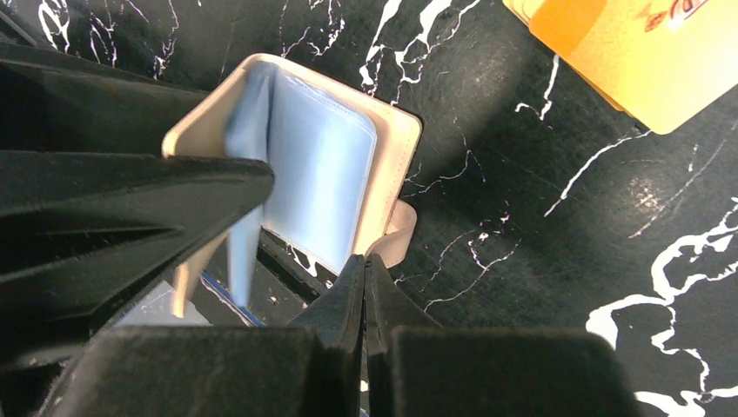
Q: In terms of distance from the camera, by what margin does the surface at (x=582, y=145) exceed the surface at (x=168, y=189)? I need it in millimeters. Answer in a sentence.
A: The surface at (x=582, y=145) is farther from the camera than the surface at (x=168, y=189) by 24 mm.
Q: Give me the direct distance from the surface at (x=607, y=197) to the surface at (x=565, y=242). I need it in millimeters. Answer in a sentence.
A: Taking depth into account, the surface at (x=607, y=197) and the surface at (x=565, y=242) are 24 mm apart.
Q: I want to know how far the surface at (x=565, y=242) is from the camera. I need it in millimeters. Answer in a sentence.
A: The z-distance from the camera to the surface at (x=565, y=242) is 150 mm.
Q: Report the depth difference of the surface at (x=518, y=293) with respect to the surface at (x=607, y=197). I need it in millimeters. Answer in a sentence.
A: Subtracting the depth of the surface at (x=607, y=197) from that of the surface at (x=518, y=293) gives 37 mm.
